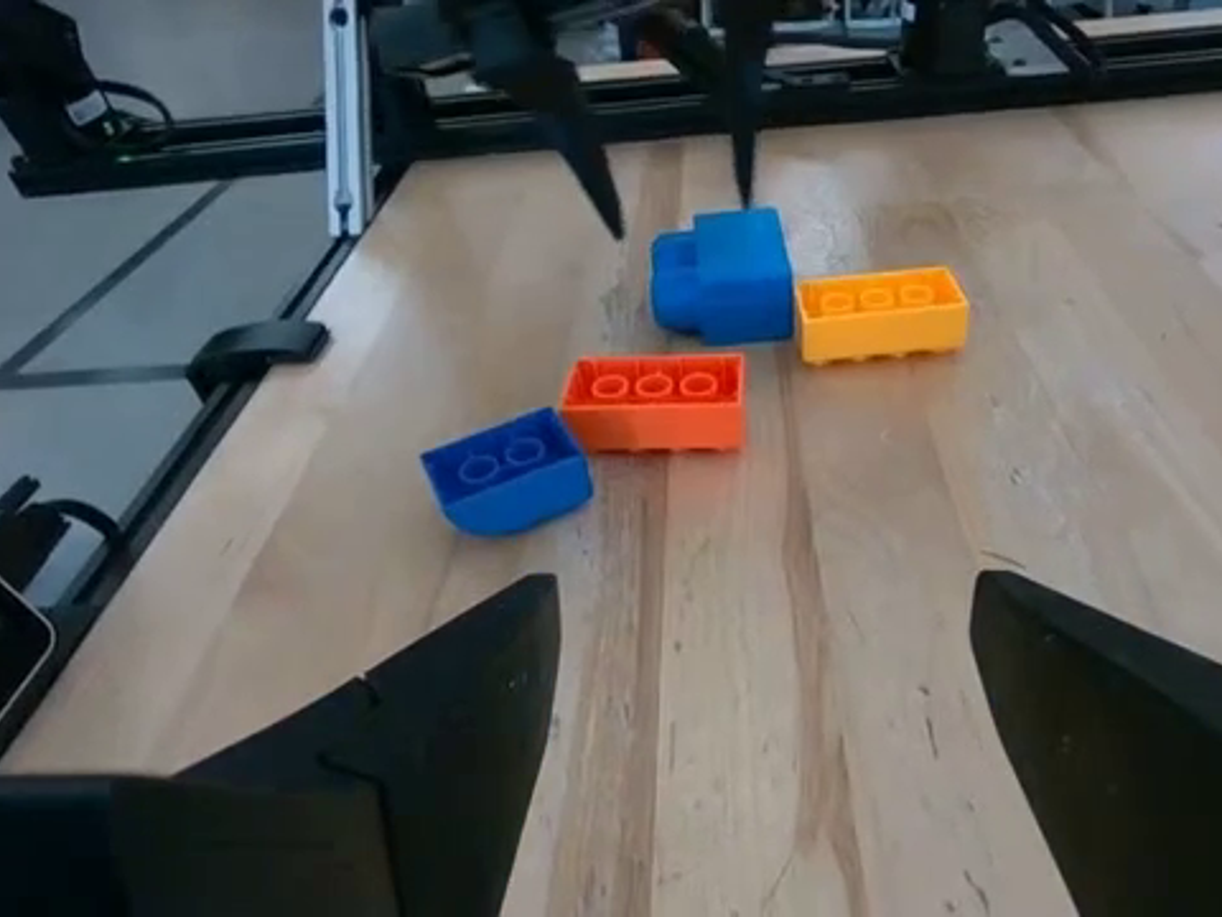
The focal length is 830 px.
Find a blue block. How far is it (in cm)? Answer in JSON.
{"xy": [507, 475], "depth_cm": 27.2}
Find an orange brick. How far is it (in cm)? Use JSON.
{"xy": [655, 403], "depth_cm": 29.2}
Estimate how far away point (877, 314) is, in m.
0.320
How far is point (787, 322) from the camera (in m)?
0.344
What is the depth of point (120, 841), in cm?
3.6
